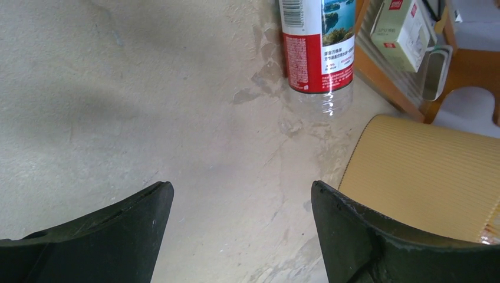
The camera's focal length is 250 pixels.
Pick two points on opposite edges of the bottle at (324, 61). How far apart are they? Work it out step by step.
Physical size ≈ 6.0 cm
Edge pixels: (286, 61), (353, 61)
Size in the image = 353 - 286 = 67 px
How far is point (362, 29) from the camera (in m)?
0.314
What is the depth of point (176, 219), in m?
0.243
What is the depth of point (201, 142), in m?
0.230
